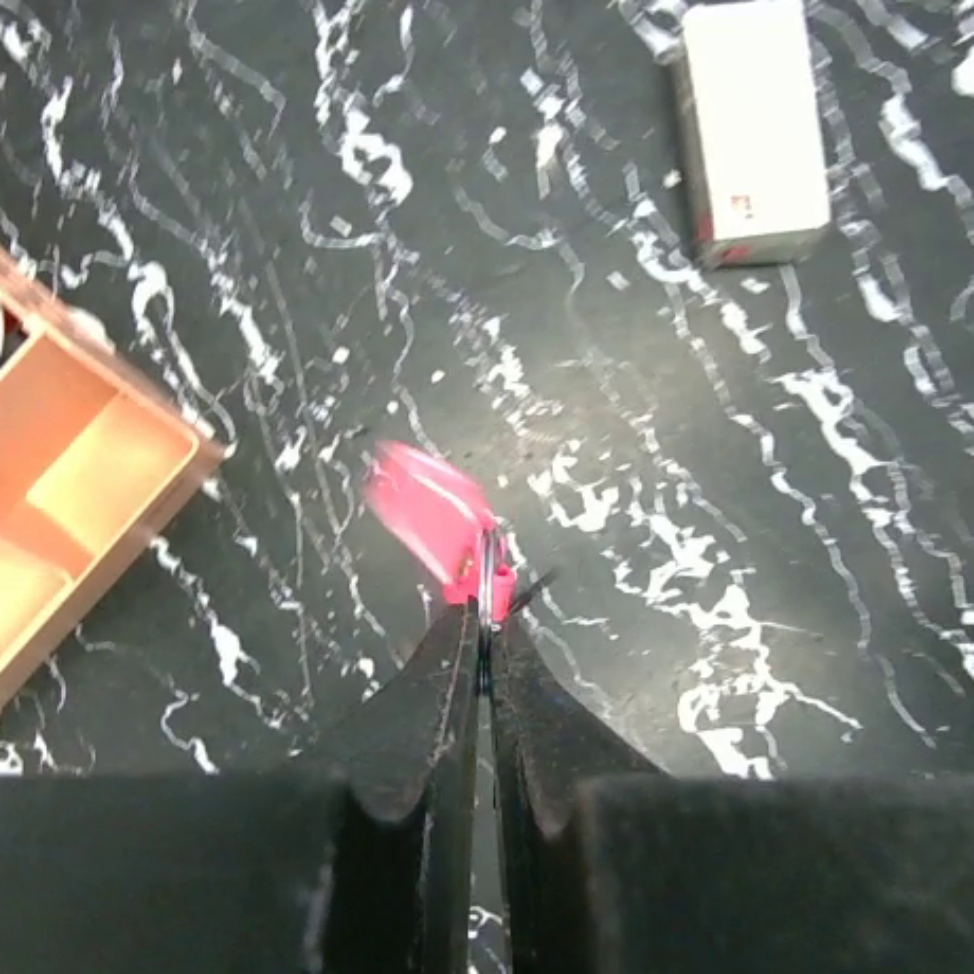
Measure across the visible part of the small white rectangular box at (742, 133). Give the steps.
Physical size ≈ 6.2 cm
Endpoints: (683, 140), (820, 125)
Apparent size = √((820 - 683)² + (140 - 125)²) = 138 px
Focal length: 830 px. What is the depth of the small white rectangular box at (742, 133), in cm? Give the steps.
Depth = focal length · physical size / apparent size = 830 · 6.2 / 138 = 37.3 cm
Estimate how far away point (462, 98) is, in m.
0.415
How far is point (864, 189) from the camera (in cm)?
41.9
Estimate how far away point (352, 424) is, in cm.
40.9
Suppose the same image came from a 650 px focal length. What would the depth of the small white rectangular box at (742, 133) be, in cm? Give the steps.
Depth = focal length · physical size / apparent size = 650 · 6.2 / 138 = 29.2 cm
